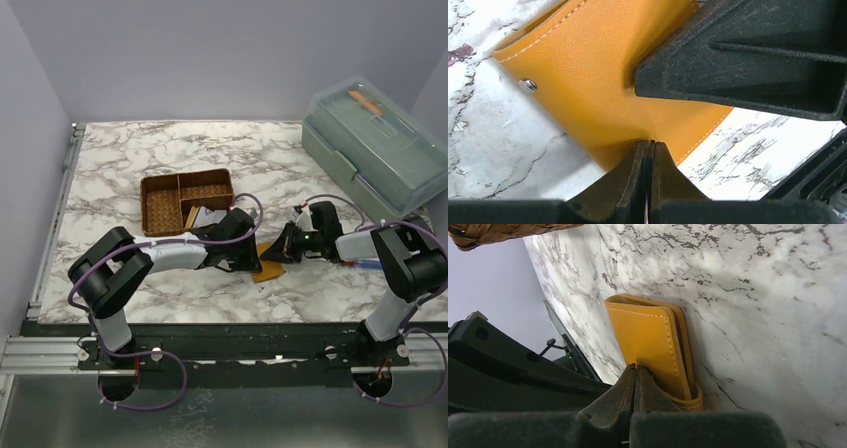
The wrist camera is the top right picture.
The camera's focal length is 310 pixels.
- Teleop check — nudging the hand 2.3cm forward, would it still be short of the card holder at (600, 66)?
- no
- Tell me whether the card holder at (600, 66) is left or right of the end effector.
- Left.
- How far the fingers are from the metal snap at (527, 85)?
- Approximately 6.3cm.
